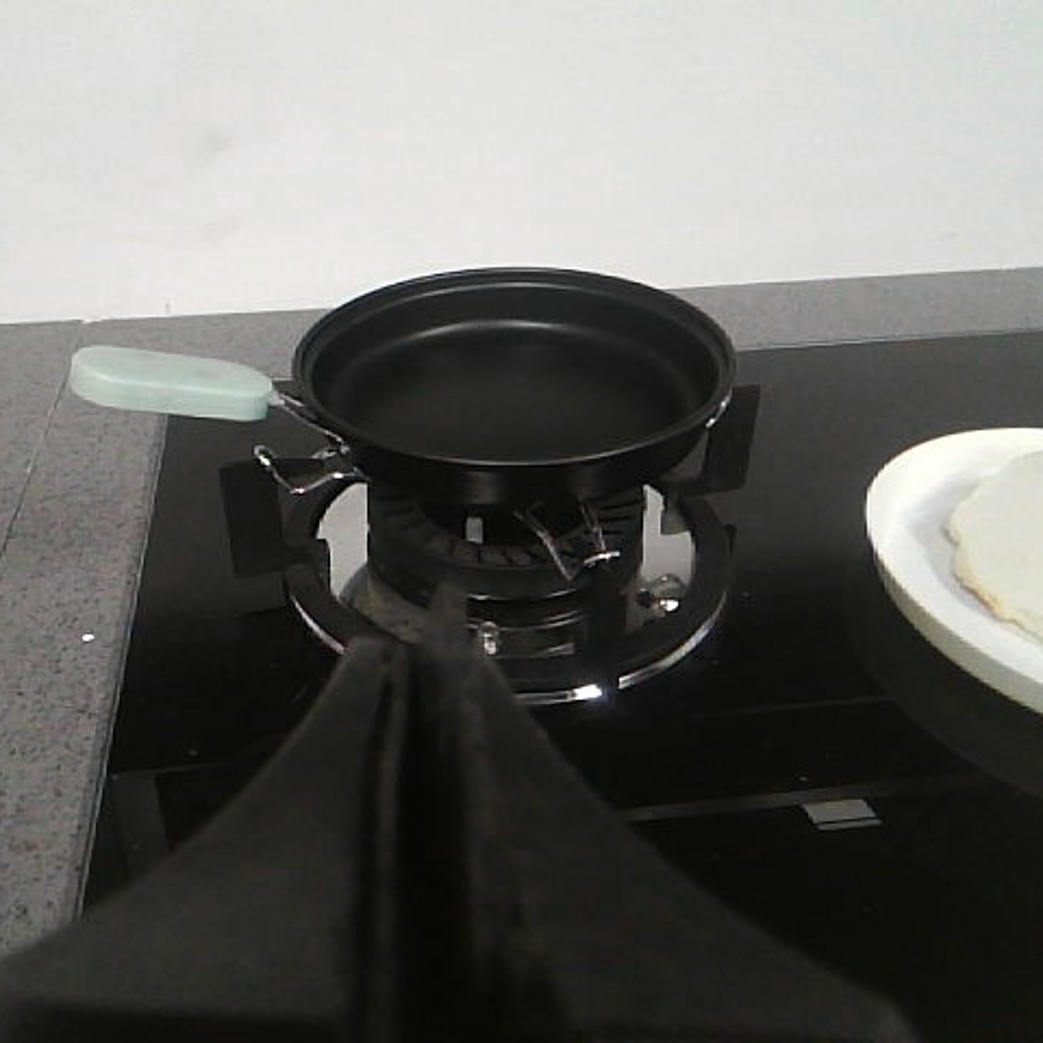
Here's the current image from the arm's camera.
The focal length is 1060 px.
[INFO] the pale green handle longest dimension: 6.4 centimeters
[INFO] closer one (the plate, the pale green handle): the pale green handle
